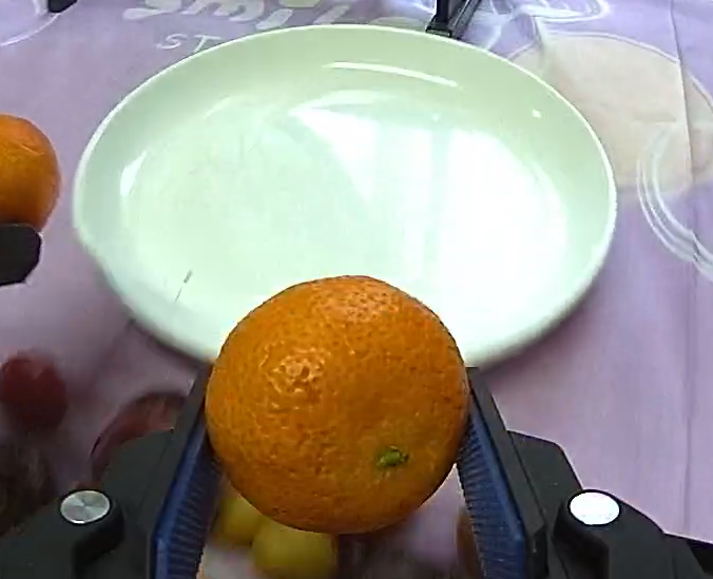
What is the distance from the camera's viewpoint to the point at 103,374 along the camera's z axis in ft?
0.841

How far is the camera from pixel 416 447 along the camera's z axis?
0.098 metres

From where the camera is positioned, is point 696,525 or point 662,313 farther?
point 662,313

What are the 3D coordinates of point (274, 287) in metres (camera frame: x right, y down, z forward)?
(-0.035, -0.001, 0.281)

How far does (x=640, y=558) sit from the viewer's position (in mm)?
66

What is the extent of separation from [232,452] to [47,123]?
1.139 ft

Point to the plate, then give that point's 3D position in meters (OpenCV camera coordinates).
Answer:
(339, 177), at (-0.009, -0.057, 0.331)

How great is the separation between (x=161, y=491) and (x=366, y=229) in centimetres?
23.3

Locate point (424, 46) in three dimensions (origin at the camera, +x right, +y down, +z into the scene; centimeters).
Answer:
(4.2, -14.8, 37.7)

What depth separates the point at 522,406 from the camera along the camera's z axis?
25.1 cm

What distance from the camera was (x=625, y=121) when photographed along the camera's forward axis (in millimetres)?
360

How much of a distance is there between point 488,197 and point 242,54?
175 millimetres

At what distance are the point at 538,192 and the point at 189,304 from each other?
0.179m

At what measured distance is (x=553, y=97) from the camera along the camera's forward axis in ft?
1.108

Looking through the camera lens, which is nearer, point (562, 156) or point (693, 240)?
point (693, 240)

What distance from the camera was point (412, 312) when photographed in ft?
0.344

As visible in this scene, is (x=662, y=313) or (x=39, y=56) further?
(x=39, y=56)

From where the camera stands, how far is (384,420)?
0.096 m
